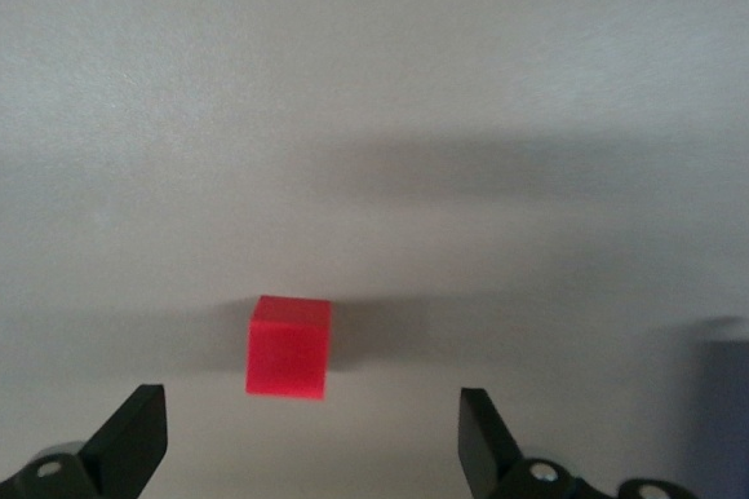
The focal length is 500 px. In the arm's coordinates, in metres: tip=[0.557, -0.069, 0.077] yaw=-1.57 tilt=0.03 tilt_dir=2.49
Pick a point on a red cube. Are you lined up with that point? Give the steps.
Red cube: at (288, 349)
Going straight down, the gripper lands at: (316, 376)
Offset right in the picture ≈ -0.010 m
Offset up in the picture ≈ 0.012 m
Picture right, in the arm's axes = (cos(yaw), sin(yaw)) = (cos(-1.57), sin(-1.57)) = (0.001, -1.000)
Picture up, in the arm's axes = (-sin(yaw), cos(yaw)) = (1.000, 0.001)
Move = offset right × picture right + offset up × picture up = -0.010 × (0.001, -1.000) + 0.012 × (1.000, 0.001) = (0.012, 0.010) m
Target = tip + move = (0.557, -0.069) + (0.012, 0.010) = (0.569, -0.059) m
Length of the move = √(0.012² + 0.010²) = 0.016 m
Lined up (within 0.02 m)? 0.016 < 0.02, so yes
